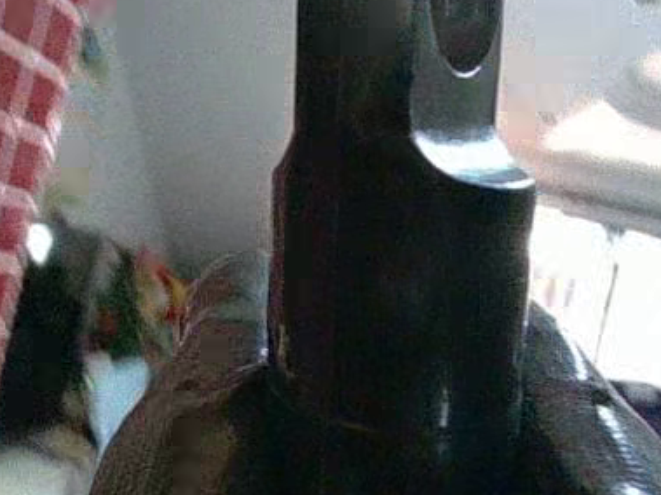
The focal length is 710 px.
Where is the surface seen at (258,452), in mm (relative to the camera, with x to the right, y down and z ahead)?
(-6, 18, 63)

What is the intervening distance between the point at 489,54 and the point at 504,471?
0.038 m

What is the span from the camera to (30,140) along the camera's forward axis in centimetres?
50.7

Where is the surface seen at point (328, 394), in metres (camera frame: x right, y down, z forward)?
(0.000, 0.012, 0.060)

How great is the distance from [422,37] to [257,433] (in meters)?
0.037

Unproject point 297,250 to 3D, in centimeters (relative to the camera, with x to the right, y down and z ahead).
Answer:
(-0.3, 0.0, 6.1)

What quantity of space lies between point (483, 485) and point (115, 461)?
3.2cm

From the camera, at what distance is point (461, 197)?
0.188ft

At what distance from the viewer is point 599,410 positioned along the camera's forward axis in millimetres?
64

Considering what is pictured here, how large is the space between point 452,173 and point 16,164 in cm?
50.0

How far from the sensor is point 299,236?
0.061m

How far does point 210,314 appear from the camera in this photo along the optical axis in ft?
0.252

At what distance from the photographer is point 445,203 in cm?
5.7

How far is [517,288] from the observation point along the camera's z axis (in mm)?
61

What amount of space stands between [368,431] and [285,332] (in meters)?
0.011

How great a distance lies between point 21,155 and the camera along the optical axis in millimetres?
502

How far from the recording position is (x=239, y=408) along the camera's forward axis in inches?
2.49
